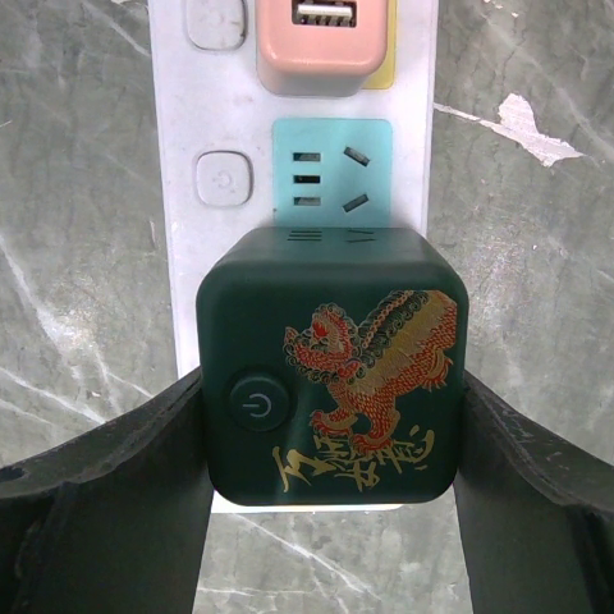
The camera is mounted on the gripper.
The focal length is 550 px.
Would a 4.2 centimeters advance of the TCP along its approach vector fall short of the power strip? yep
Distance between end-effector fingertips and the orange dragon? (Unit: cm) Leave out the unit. 3.8
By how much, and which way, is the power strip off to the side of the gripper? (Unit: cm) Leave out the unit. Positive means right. -3.4
